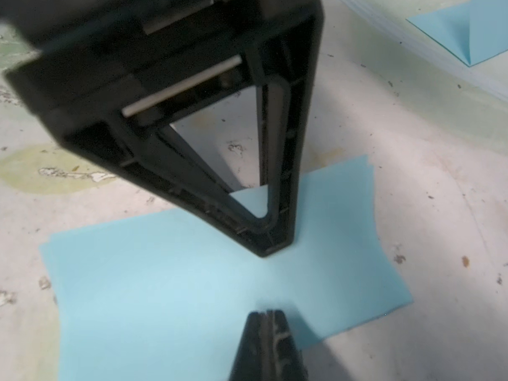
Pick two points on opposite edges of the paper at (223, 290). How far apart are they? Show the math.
Real span ≈ 12.2 cm
Opposite edges: (61, 332), (382, 251)
Apparent span = √((382 − 61)² + (332 − 251)²) = 331 px
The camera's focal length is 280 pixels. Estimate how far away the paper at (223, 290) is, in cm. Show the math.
Depth = focal length × real span / apparent span = 280 × 12.2 / 331 = 10.3 cm
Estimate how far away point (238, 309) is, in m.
0.102
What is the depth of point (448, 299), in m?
0.112
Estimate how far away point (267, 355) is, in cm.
7.7
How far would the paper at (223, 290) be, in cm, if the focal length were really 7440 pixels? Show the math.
Depth = focal length × real span / apparent span = 7440 × 12.2 / 331 = 274.2 cm
